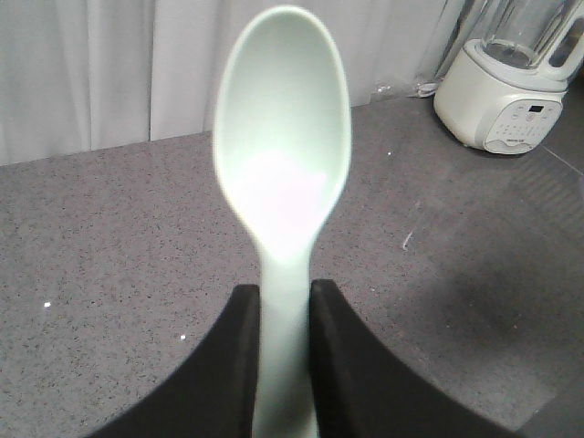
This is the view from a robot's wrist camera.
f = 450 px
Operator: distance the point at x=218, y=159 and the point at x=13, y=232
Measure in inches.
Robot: Around 22.4in
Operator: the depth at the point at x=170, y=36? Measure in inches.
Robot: Around 26.2in
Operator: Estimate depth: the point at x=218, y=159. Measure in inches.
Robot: Around 5.2in
